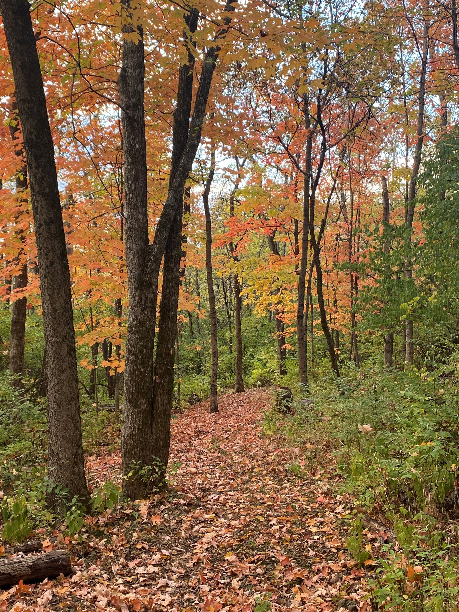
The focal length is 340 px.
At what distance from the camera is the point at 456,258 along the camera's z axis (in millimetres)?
5488

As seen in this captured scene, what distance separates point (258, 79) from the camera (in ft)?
24.1

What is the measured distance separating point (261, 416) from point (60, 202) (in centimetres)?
736

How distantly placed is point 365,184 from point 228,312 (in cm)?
1292

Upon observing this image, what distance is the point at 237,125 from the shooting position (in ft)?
20.7

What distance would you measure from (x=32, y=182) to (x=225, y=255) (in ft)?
49.0

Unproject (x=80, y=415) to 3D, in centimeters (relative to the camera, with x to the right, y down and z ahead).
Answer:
(-315, 232, 716)

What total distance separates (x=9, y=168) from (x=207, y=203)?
5.65m

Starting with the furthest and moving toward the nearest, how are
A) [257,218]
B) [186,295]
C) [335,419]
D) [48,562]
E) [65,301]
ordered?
[257,218]
[186,295]
[335,419]
[65,301]
[48,562]

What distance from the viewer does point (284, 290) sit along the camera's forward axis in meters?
13.6

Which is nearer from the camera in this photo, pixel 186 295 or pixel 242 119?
pixel 242 119

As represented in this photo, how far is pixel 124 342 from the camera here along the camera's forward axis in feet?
28.5

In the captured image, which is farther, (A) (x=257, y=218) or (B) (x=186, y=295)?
(A) (x=257, y=218)

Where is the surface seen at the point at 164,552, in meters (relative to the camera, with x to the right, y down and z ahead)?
(-0.70, 2.64, 3.62)

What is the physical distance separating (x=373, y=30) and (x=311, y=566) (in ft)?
30.9

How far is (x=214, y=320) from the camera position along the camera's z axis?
10898 mm

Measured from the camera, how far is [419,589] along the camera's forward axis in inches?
98.8

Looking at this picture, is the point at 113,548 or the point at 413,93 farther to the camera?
the point at 413,93

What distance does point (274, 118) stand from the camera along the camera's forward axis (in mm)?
8320

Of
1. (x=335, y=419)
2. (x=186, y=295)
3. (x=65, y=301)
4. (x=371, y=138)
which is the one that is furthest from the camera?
(x=186, y=295)

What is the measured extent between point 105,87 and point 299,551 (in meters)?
7.19

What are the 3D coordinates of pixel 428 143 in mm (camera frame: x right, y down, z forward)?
(7970, -6517, 13516)

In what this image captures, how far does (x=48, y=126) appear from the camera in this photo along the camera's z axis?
157 inches
